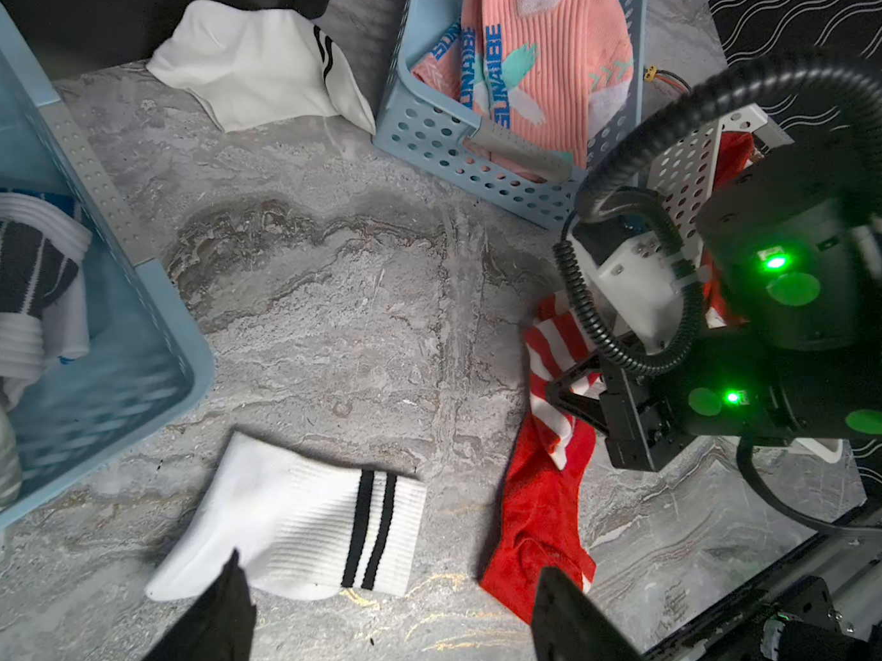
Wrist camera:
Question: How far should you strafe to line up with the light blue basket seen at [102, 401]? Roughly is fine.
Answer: left by 169 millimeters

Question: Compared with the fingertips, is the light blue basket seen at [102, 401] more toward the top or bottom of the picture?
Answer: top

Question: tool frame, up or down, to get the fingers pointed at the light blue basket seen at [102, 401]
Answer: down

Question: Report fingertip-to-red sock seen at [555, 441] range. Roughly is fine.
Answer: 278 millimeters

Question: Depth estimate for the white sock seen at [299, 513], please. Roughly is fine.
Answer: 275 millimeters

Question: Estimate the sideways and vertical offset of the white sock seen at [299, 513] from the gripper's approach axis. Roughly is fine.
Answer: left by 61 millimeters, down by 122 millimeters

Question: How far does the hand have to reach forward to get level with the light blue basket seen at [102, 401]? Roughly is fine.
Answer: 148 millimeters

